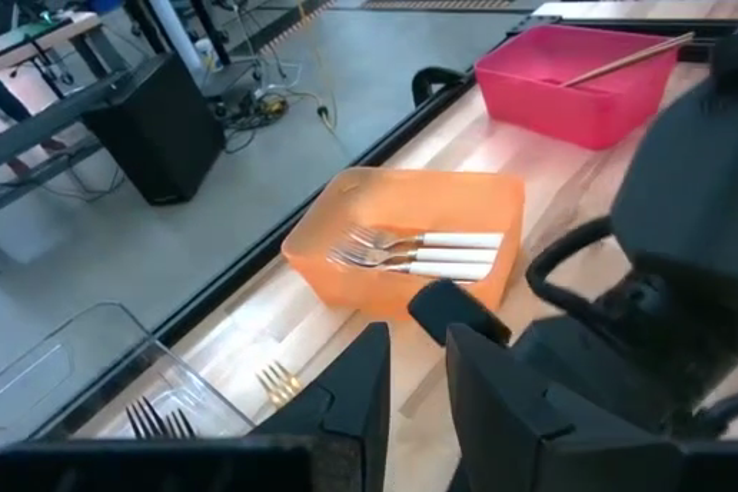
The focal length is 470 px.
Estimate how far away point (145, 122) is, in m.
2.167
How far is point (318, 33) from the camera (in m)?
3.737
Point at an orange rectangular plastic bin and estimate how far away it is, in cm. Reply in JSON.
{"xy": [398, 200], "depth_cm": 46.5}
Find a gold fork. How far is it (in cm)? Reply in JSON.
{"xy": [278, 379], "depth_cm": 38.6}
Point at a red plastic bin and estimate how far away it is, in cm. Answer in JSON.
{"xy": [589, 113], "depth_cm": 46.0}
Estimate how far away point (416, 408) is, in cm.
33.5
